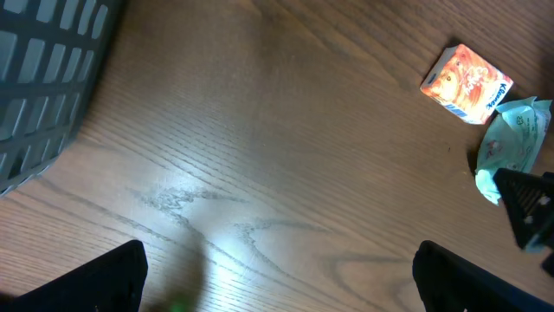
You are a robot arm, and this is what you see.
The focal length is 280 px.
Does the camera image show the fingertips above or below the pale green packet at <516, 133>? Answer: The fingertips appear below the pale green packet at <516, 133> in the camera image.
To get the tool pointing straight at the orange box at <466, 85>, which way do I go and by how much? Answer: Correction is 18.8 centimeters right and 1.3 centimeters up.
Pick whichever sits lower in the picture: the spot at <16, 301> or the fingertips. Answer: The spot at <16, 301> is lower in the picture.
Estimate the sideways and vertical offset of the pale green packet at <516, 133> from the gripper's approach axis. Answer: Move 25.6 centimeters right and 3.7 centimeters down.
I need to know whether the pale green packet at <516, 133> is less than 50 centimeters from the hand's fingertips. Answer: yes
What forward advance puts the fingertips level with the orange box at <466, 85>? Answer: 21.3 centimeters ahead.
